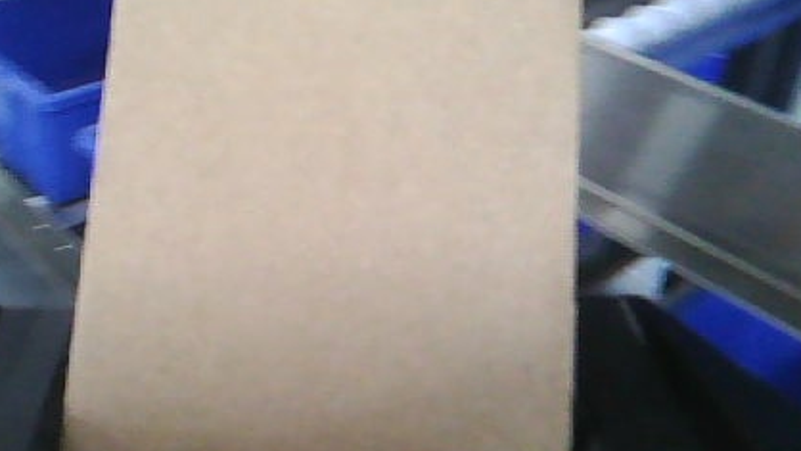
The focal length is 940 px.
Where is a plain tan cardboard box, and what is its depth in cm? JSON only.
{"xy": [338, 118], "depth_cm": 9.2}
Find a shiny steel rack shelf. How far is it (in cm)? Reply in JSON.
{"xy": [759, 185], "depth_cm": 45.4}
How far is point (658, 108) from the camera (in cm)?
48.2
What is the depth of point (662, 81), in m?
0.473
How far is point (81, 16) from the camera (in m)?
1.492
